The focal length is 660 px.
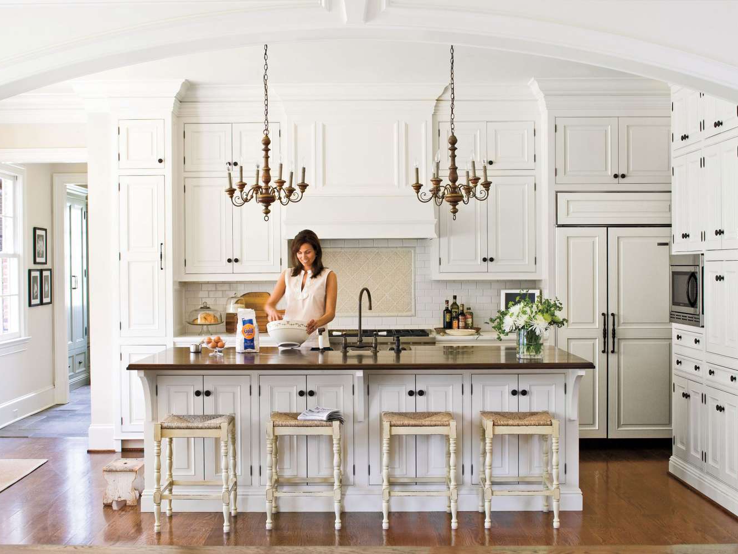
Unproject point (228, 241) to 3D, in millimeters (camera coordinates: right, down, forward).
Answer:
(-1200, -301, 5649)

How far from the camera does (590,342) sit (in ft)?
18.0

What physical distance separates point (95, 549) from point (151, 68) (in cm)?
376

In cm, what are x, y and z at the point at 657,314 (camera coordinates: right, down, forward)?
(237, 31, 549)

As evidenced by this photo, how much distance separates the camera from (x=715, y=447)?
13.8 ft

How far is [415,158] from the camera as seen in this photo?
559cm

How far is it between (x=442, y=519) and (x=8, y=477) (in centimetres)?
310

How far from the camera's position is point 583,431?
5471 millimetres

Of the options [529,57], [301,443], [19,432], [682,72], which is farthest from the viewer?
[19,432]

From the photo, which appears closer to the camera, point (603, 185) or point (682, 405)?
point (682, 405)

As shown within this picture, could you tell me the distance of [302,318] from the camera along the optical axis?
15.3 ft

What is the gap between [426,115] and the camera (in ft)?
18.4

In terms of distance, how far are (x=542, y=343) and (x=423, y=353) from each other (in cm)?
73

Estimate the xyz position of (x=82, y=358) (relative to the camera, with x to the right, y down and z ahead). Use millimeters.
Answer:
(-3777, 1071, 8674)

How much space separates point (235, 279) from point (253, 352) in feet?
5.36

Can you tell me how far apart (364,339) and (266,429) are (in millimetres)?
1098

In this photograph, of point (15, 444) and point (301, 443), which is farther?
point (15, 444)

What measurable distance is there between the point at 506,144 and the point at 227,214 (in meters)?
2.46

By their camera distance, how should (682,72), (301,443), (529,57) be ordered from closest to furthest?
(682,72) < (301,443) < (529,57)

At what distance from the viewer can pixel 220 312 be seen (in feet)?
19.6

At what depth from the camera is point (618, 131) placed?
18.1ft

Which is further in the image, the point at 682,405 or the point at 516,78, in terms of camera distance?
the point at 516,78

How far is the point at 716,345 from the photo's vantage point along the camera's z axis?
4.18 m
